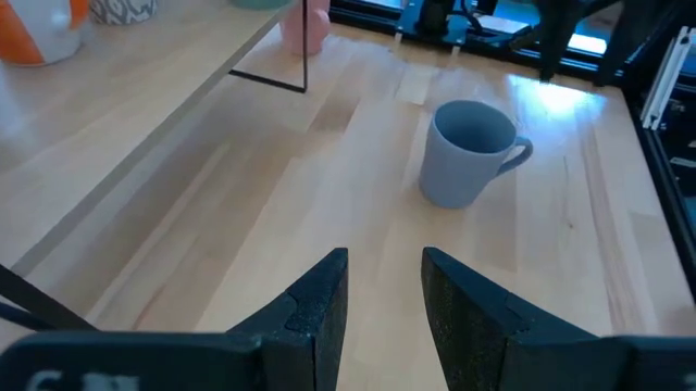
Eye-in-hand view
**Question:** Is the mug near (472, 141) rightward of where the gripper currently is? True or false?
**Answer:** True

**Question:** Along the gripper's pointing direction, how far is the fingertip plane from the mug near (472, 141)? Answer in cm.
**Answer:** 30.6

